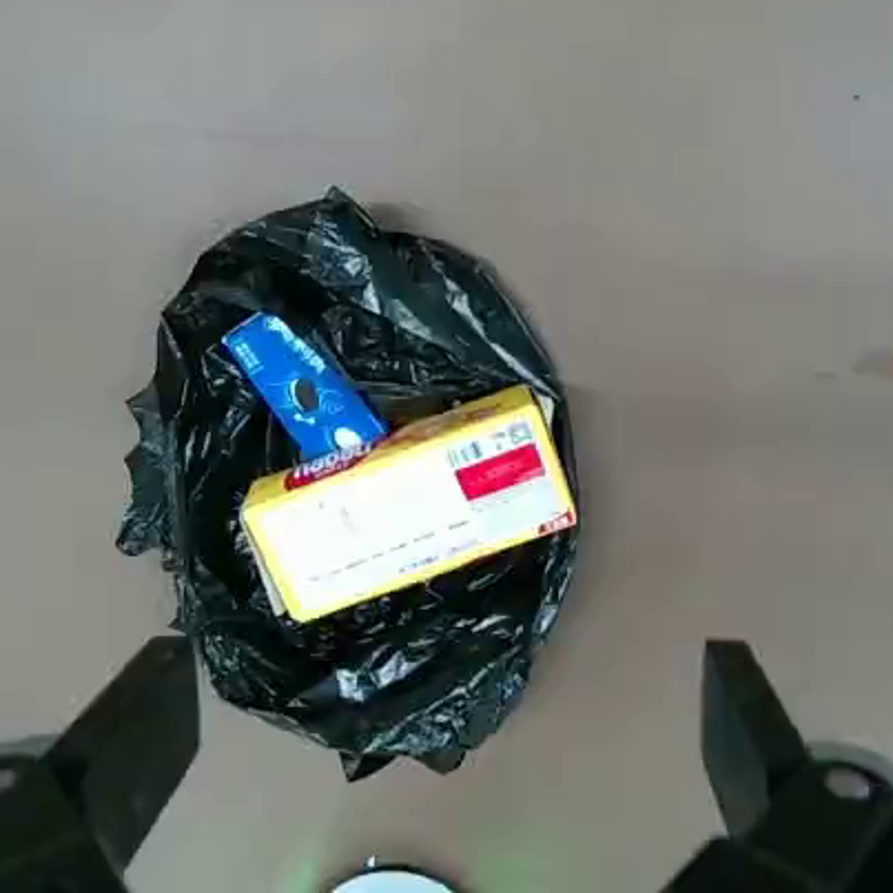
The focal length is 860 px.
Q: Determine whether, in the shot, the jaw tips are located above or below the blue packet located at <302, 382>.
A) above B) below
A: B
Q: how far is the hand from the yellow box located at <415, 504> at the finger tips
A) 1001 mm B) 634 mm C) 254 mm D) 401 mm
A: D
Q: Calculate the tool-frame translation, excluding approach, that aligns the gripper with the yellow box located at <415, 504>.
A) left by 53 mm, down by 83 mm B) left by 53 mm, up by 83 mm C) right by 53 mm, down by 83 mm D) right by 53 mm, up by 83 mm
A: A
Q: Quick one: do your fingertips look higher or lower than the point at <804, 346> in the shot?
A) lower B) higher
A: A
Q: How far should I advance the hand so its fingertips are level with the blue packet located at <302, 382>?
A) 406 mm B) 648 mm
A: A
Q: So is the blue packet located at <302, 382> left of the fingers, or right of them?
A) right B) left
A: B
